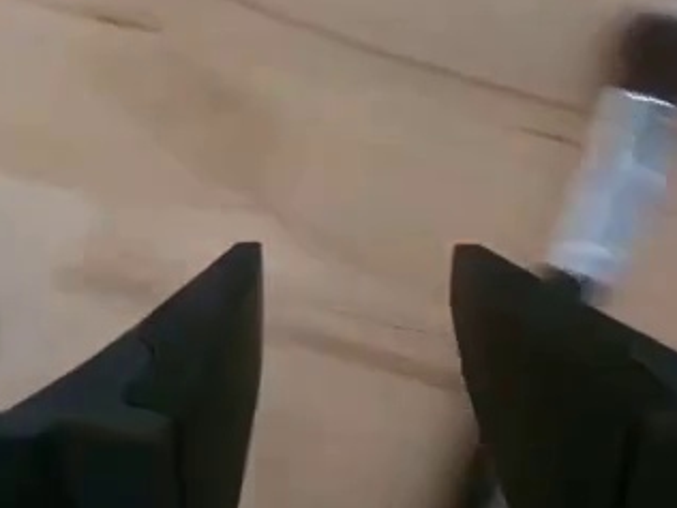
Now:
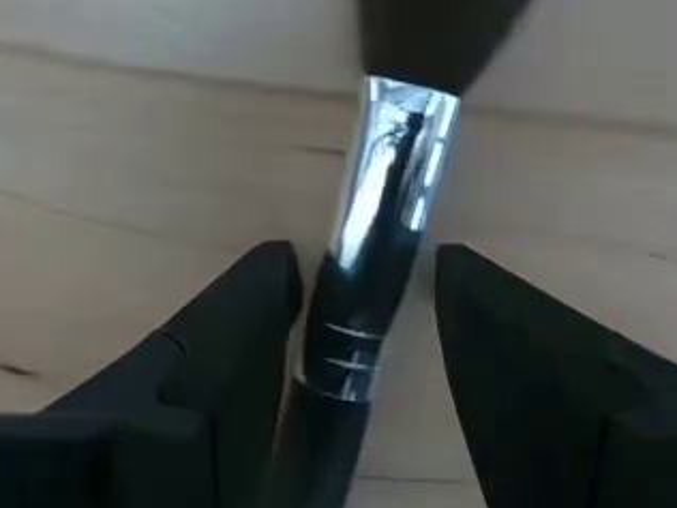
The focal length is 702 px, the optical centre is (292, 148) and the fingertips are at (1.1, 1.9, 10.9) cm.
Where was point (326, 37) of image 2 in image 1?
[569, 74]
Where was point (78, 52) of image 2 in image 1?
[402, 57]
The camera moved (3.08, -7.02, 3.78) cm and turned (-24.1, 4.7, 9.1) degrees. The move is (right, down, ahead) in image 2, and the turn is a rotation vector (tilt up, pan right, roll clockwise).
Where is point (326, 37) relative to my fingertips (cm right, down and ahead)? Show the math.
Match in image 1: (569, 74)
Lens distortion: small
With the camera's turn undone = (569, 74) rotated by (24.1, -4.7, -9.1) degrees = (500, -298)
Shift in y = -298 - 37 = -335 px
Pixels from centre = -298 - 148 = -446 px
Depth = (focal length × move down - pixels from centre × move ahead) / shift = (702 × (-7.02) - (-446) × 3.78) / (-335) = (-4928.04 - (-1685.88)) / (-335) = -3242.16 / (-335) = 9.7 cm
Right of the camera = (x - centre x) × depth / focal length = (326 - 292) × 9.7 / 702 = 0.5 cm
Down from the camera = (y - centre y) × depth / focal length = (37 - 148) × 9.7 / 702 = -1.5 cm
Offset = (right, down, depth) - fingertips = (0.5, -1.5, 9.7) - (1.1, 1.9, 10.9) = (-0.6, -3.4, -1.2) cm
Between the fingers? no
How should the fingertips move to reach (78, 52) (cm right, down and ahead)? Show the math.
Match in image 1: (402, 57)
Lens distortion: small
With the camera's turn undone = (402, 57) rotated by (24.1, -4.7, -9.1) degrees = (312, -294)
Shift in y = -294 - 52 = -346 px
Pixels from centre = -294 - 148 = -442 px
Depth = (focal length × move down - pixels from centre × move ahead) / shift = (702 × (-7.02) - (-442) × 3.78) / (-346) = (-4928.04 - (-1670.76)) / (-346) = -3257.28 / (-346) = 9.4 cm
Right of the camera = (x - centre x) × depth / focal length = (78 - 292) × 9.4 / 702 = -2.9 cm
Down from the camera = (y - centre y) × depth / focal length = (52 - 148) × 9.4 / 702 = -1.3 cm
Offset = (right, down, depth) - fingertips = (-2.9, -1.3, 9.4) - (1.1, 1.9, 10.9) = (-4.0, -3.2, -1.5) cm
Between the fingers? no
